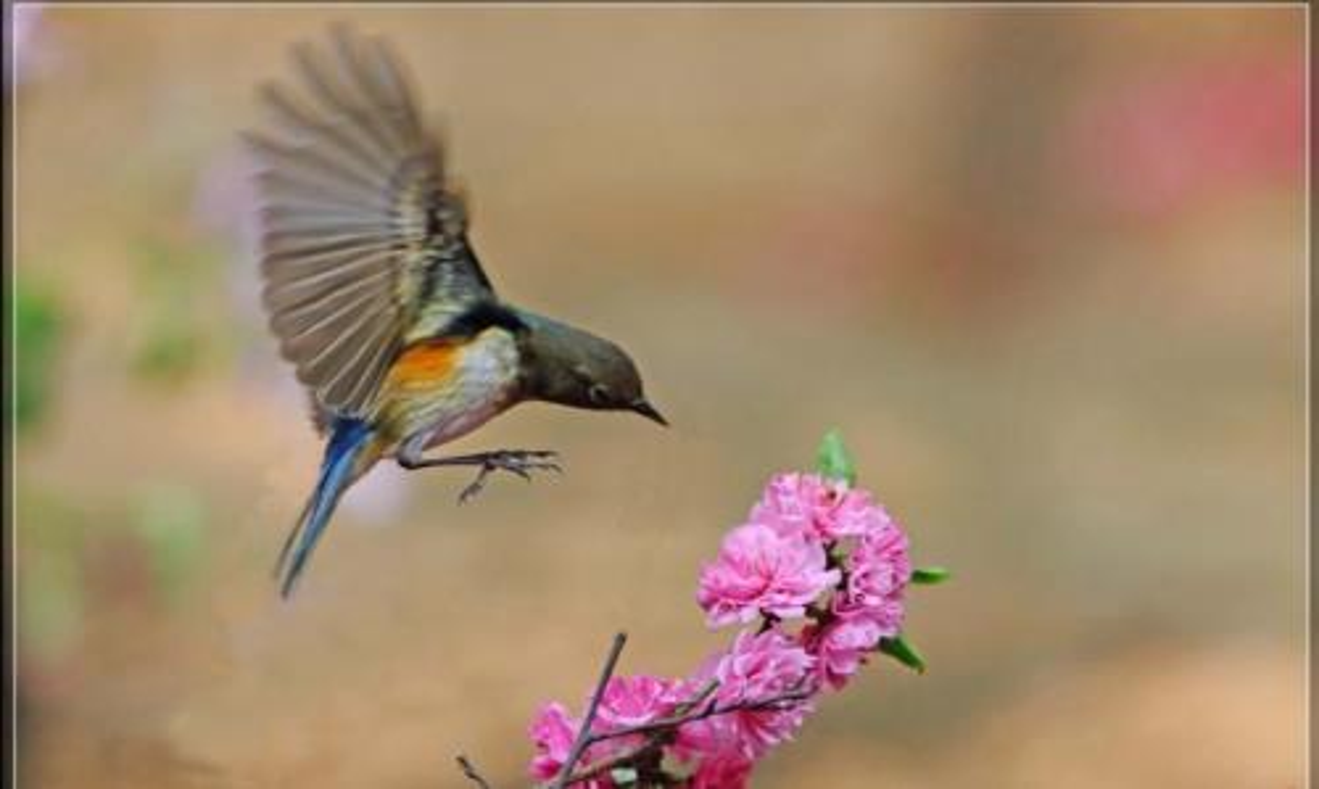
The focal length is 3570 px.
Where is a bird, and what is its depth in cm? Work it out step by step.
Position in the image: (397, 288)
Edge pixels: (296, 46), (481, 489)
Apparent size = √((481 - 296)² + (489 - 46)²) = 480 px
Actual size ≈ 12.8 cm
Distance from the camera = focal length · actual size / apparent size = 3570 · 12.8 / 480 = 95.2 cm
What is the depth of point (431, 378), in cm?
95.5
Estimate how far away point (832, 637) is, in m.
1.02
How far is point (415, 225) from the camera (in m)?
0.95
